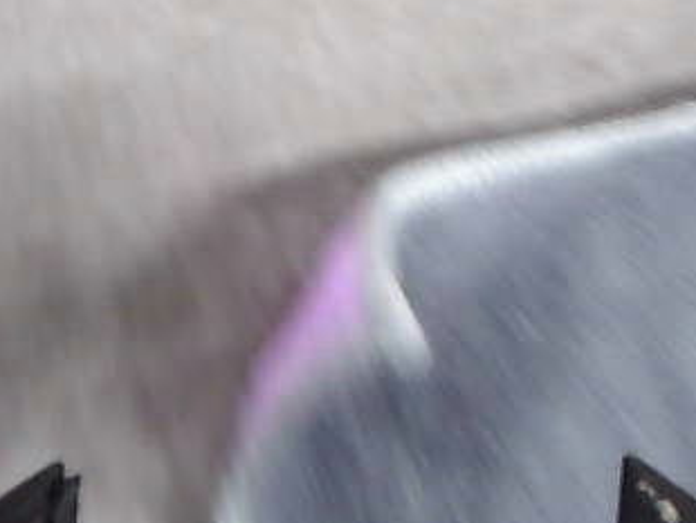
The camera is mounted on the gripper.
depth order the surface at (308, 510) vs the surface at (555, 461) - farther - The surface at (555, 461).
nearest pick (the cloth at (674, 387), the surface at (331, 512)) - The surface at (331, 512).
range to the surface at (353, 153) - 18 centimetres.
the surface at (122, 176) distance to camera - 16 centimetres.
